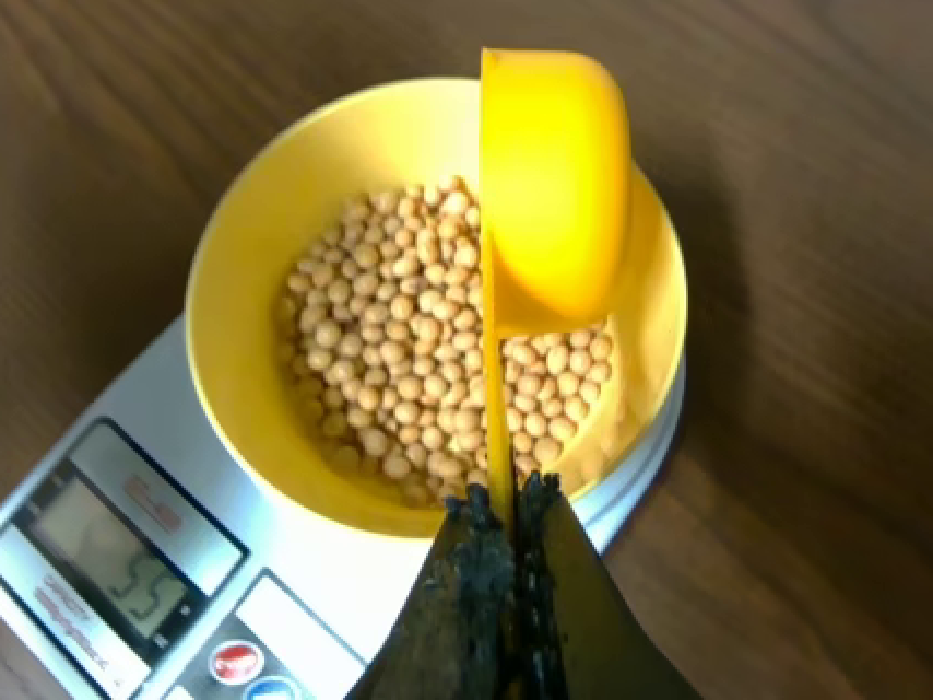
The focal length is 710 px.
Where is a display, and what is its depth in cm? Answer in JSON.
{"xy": [81, 528], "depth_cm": 21.2}
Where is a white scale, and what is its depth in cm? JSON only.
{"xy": [182, 591], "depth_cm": 20.4}
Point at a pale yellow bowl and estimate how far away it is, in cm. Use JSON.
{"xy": [387, 138], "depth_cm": 19.9}
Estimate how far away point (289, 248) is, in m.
0.201
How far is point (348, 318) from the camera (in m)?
0.199
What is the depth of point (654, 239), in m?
0.174
